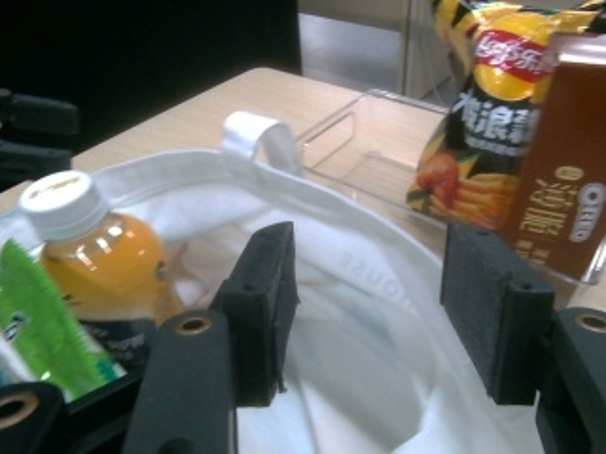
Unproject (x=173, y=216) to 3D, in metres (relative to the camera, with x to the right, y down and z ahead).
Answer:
(-0.088, -0.007, 0.289)

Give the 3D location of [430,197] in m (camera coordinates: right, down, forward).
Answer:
(0.109, -0.025, 0.343)

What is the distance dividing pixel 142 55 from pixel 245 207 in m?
1.24

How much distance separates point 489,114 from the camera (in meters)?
0.27

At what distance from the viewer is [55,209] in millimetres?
176

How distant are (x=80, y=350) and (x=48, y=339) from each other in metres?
0.03

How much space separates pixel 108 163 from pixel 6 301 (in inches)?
14.52

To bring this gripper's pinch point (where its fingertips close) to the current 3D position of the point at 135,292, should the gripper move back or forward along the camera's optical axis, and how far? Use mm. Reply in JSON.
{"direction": "forward", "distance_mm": 92}

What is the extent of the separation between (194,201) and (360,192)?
194mm

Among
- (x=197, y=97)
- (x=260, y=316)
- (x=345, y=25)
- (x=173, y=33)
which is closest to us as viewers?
(x=260, y=316)

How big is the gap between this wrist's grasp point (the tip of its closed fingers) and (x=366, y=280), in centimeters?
13.7

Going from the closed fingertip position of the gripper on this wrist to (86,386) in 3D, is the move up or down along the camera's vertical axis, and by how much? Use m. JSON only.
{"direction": "down", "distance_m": 0.045}

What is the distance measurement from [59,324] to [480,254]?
0.14 m

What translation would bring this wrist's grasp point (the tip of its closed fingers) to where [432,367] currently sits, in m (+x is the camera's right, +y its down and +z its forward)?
(0.046, 0.062, 0.085)

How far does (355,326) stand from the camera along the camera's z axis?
0.28 metres

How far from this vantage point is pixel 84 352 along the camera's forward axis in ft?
0.46

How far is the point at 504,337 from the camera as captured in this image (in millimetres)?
70

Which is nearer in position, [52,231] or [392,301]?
[52,231]

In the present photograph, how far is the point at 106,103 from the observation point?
1.30 m

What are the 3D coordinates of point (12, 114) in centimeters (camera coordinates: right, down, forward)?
(-21.0, -8.2, 31.4)

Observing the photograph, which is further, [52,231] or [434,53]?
[434,53]

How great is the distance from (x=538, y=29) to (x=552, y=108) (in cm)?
10.2

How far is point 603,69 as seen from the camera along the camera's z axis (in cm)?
17.1

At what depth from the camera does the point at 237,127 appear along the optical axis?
8.97 inches

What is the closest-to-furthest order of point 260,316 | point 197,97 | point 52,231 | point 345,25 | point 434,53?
1. point 260,316
2. point 52,231
3. point 197,97
4. point 434,53
5. point 345,25

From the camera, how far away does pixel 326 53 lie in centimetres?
229.4

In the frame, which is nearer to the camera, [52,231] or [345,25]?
[52,231]
